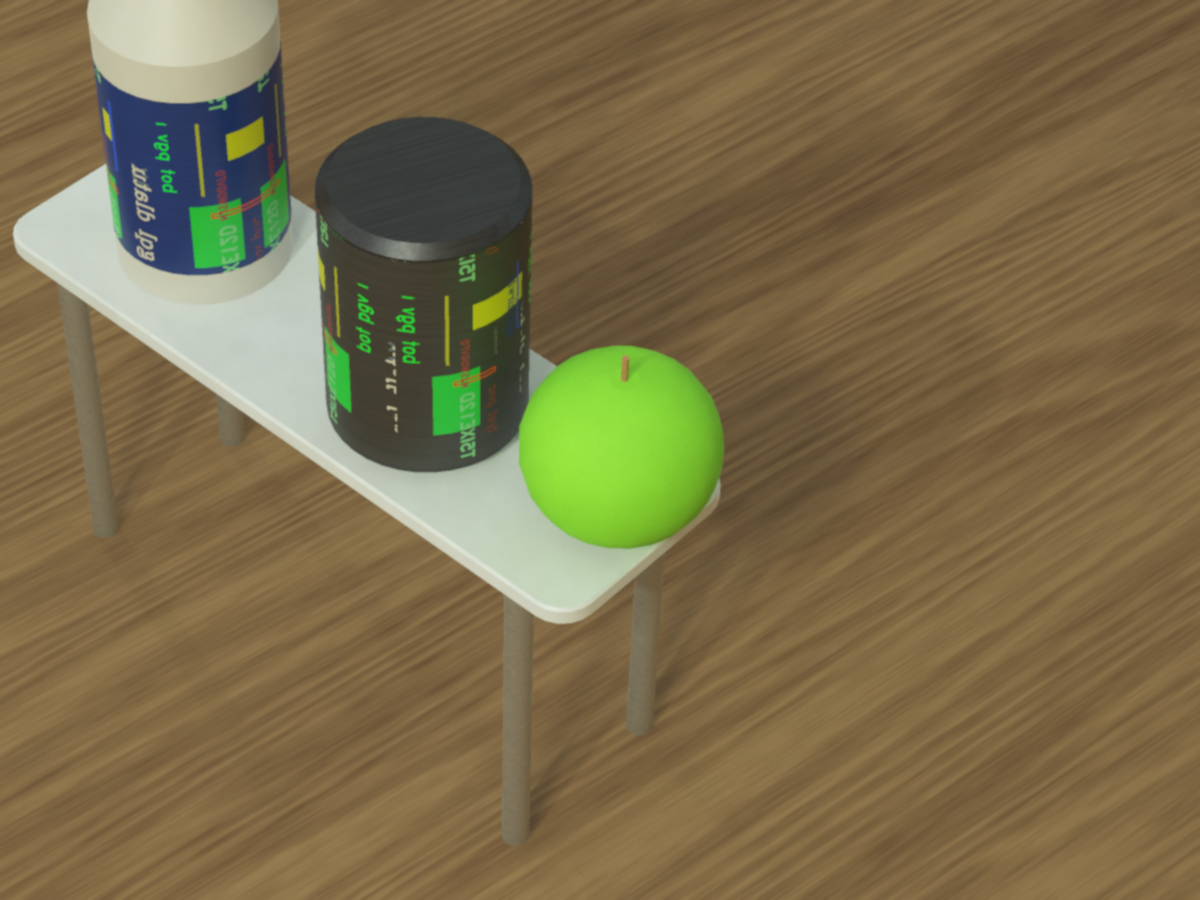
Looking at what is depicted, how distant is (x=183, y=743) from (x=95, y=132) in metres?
0.386

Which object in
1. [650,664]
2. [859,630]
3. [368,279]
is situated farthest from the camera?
[859,630]

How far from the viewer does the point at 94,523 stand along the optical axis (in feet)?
3.895

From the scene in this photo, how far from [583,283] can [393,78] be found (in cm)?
17.8

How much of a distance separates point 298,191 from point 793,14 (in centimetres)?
28.8

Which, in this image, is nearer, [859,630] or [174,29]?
[174,29]

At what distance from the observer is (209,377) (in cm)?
103.8

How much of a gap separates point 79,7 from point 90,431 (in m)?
0.378

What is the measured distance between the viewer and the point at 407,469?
1000 millimetres

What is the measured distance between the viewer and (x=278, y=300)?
106.7 cm

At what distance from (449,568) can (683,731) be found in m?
0.129

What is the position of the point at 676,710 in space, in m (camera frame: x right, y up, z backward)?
(0.031, -0.106, -1.136)

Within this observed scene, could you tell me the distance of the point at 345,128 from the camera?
1385mm

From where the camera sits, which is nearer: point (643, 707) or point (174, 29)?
point (174, 29)

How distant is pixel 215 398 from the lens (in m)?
1.252

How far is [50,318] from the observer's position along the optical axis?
1284mm

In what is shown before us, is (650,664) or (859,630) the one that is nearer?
(650,664)

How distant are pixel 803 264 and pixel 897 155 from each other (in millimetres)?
96

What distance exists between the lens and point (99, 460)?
1158 mm

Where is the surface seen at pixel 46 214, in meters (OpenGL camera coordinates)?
(-0.217, 0.092, -1.097)

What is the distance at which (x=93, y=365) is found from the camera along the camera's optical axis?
1.122 meters

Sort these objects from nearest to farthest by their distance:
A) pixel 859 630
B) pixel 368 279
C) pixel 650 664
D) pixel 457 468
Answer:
1. pixel 368 279
2. pixel 457 468
3. pixel 650 664
4. pixel 859 630

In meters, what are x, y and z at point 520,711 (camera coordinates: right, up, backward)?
(-0.029, -0.096, -1.028)
